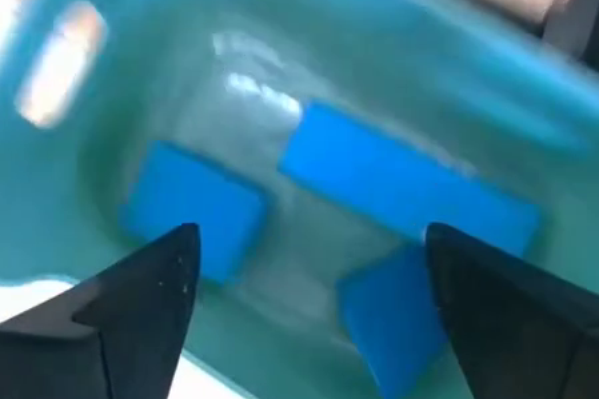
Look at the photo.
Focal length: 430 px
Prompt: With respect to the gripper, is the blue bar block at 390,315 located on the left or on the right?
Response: right

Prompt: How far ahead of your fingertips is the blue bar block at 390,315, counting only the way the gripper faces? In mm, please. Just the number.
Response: 14

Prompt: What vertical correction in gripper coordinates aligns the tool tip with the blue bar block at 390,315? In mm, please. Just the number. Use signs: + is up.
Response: -34

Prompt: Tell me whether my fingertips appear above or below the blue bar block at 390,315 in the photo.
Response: above

